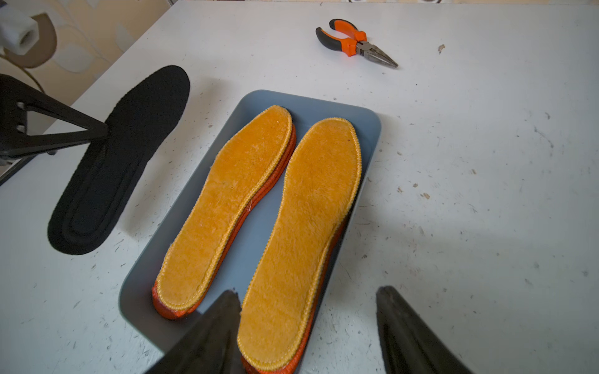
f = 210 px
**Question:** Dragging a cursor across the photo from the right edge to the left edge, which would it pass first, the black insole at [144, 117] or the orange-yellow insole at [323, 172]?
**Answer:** The orange-yellow insole.

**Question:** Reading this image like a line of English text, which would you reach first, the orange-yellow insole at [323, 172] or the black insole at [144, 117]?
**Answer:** The black insole.

